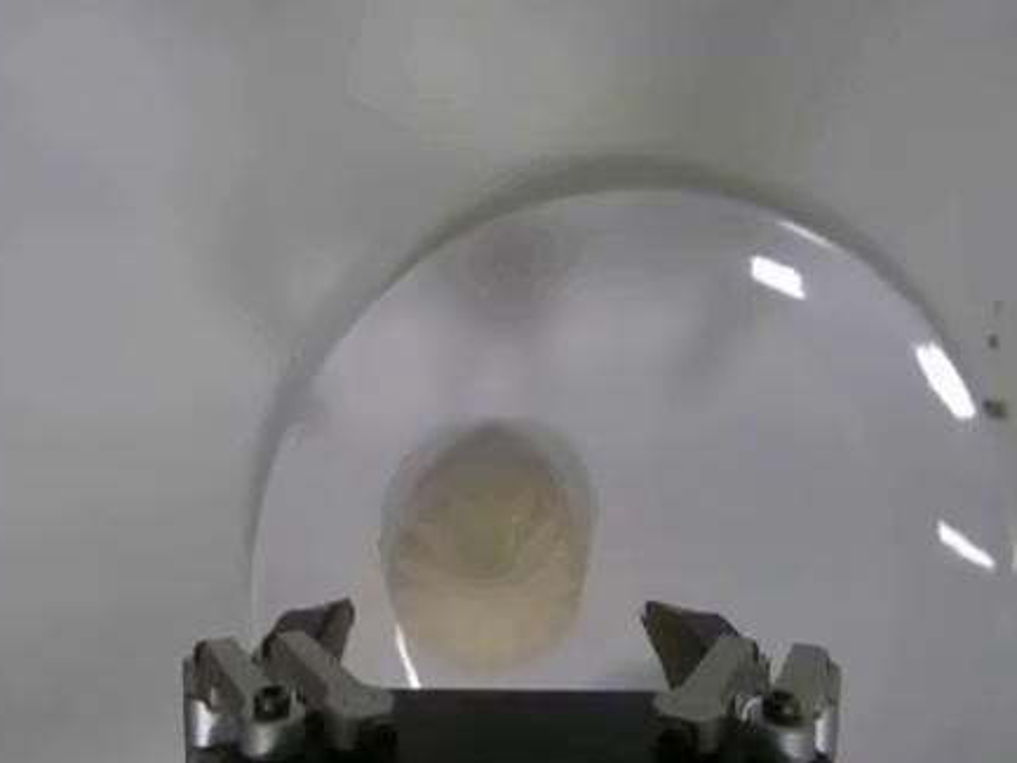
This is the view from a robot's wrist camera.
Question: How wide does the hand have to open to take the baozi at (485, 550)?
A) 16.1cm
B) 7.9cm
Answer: B) 7.9cm

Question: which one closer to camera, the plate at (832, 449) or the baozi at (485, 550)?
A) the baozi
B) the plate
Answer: A) the baozi

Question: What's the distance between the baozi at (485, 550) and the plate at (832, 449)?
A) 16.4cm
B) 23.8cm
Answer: A) 16.4cm

